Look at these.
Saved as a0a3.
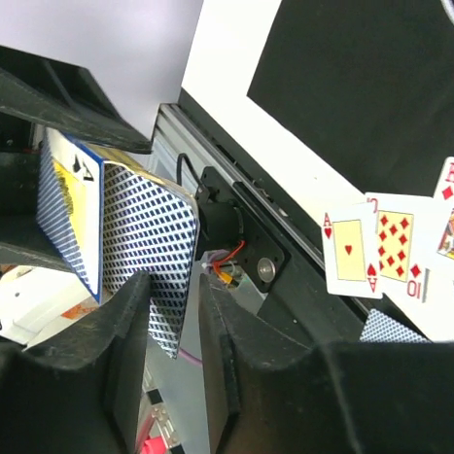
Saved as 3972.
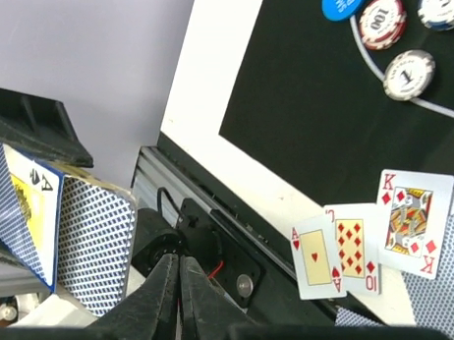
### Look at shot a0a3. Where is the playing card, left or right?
right

